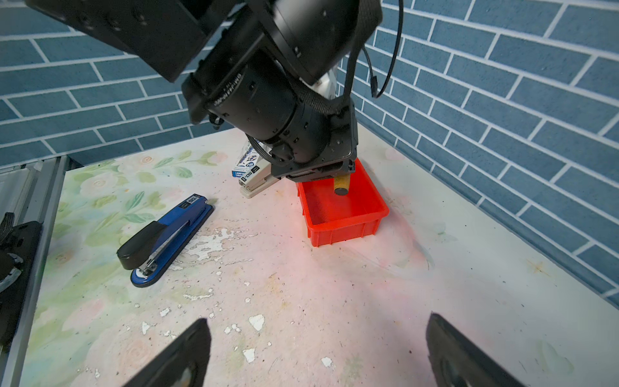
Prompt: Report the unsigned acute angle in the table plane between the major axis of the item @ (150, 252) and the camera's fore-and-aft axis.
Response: 25°

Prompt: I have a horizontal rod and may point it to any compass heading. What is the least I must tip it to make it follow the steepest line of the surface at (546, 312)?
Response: 0°

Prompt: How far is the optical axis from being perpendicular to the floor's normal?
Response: 44°

